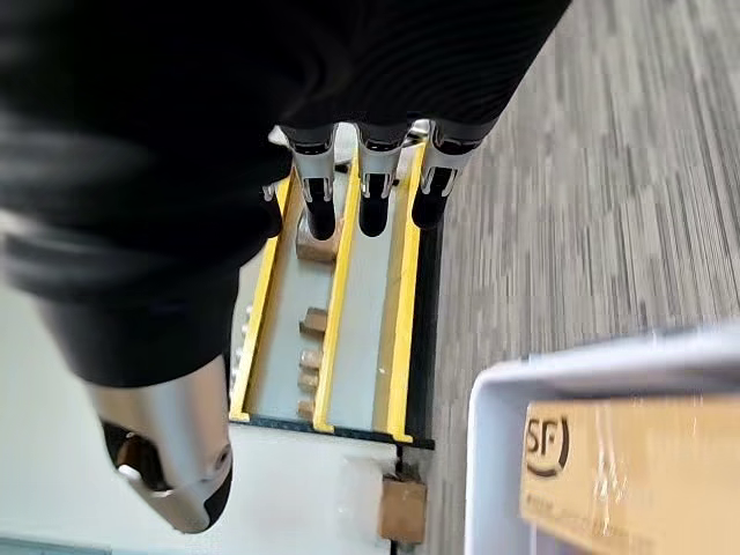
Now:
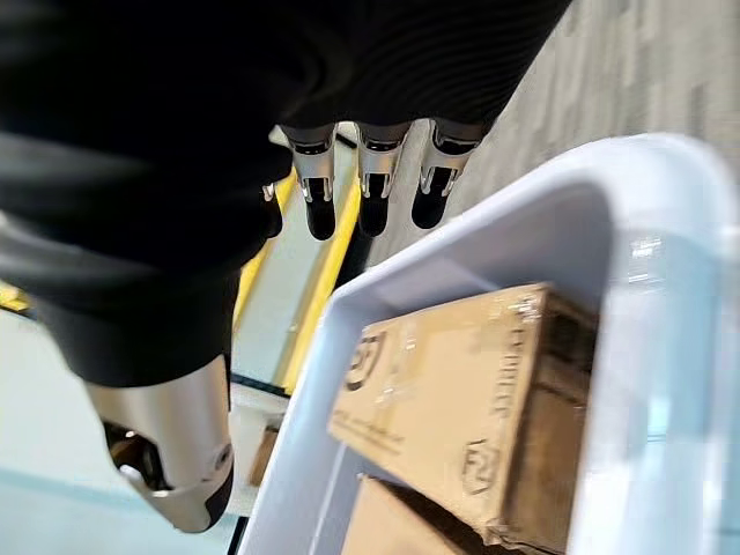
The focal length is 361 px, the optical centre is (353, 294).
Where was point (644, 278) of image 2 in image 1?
out of view
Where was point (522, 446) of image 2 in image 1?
out of view
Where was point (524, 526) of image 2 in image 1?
out of view
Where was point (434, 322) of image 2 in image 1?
[637, 417]
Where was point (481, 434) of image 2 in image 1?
out of view
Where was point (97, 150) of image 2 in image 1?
on the gripper
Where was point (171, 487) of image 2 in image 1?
on the gripper
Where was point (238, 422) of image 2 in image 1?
[355, 475]
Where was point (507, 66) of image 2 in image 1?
on the gripper
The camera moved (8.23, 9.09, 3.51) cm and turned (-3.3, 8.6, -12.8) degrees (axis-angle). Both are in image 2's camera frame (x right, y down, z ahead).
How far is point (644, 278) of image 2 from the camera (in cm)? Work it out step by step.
In image 1: out of view, so can't triangulate
Estimated depth ≈ 9.7 cm
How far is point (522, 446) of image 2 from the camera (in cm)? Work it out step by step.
In image 1: out of view, so can't triangulate
Estimated depth ≈ 16.4 cm
